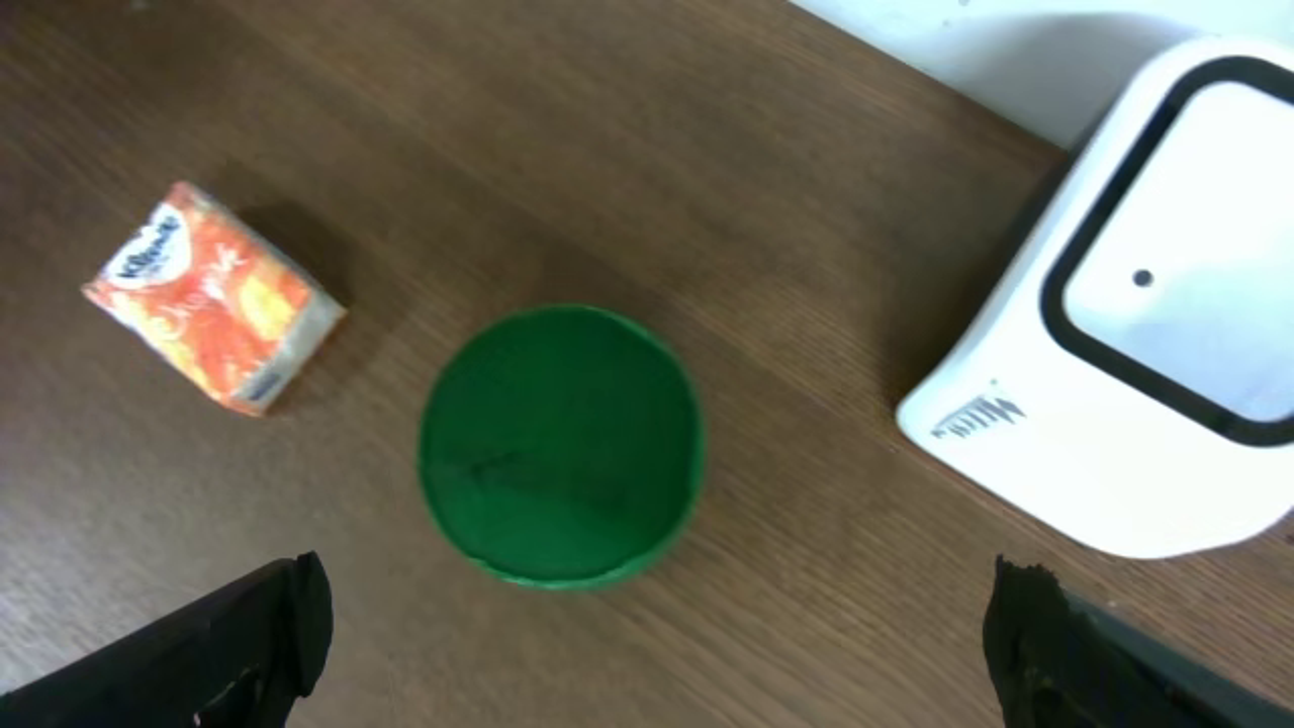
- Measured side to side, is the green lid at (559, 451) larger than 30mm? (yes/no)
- Yes
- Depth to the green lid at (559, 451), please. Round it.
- 6in
